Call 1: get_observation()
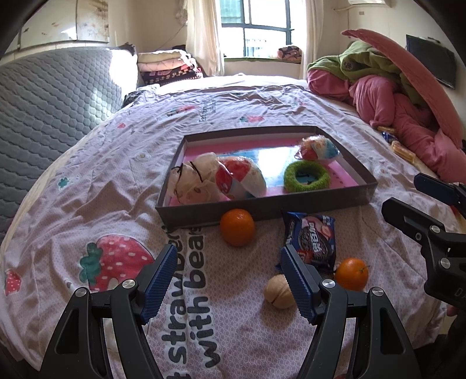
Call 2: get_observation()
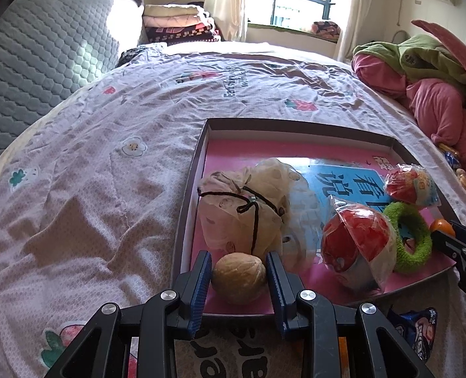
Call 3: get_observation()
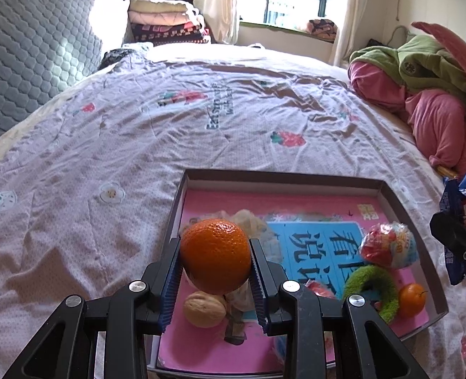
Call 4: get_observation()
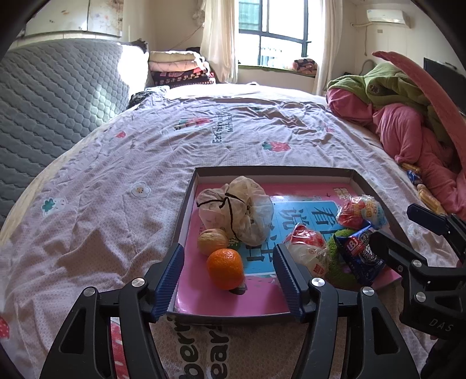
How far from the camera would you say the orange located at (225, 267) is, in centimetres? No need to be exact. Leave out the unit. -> 15
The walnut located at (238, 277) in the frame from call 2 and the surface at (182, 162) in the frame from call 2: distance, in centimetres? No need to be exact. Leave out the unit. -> 16
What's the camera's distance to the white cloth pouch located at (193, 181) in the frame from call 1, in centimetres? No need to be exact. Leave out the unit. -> 22
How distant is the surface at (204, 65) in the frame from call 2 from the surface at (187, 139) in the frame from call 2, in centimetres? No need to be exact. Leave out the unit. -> 42
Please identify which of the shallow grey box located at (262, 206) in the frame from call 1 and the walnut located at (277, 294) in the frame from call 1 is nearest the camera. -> walnut
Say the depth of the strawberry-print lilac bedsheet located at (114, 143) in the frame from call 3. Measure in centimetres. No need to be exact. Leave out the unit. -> 32
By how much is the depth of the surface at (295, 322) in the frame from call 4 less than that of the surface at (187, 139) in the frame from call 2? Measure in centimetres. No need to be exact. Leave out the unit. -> 13
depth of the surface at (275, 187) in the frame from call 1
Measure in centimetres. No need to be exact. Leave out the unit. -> 25
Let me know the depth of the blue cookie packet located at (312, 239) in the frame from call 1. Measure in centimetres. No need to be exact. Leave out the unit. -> 16
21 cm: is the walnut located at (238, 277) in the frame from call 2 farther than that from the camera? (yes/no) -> No.
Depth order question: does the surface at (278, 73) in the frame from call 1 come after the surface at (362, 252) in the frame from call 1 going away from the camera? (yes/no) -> Yes.
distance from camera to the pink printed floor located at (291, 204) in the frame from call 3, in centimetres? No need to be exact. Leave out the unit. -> 27
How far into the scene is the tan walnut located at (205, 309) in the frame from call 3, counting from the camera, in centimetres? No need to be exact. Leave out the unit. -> 14
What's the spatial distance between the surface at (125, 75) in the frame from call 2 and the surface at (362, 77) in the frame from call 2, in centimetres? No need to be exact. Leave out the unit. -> 95
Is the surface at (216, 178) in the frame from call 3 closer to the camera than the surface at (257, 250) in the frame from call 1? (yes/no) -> No.
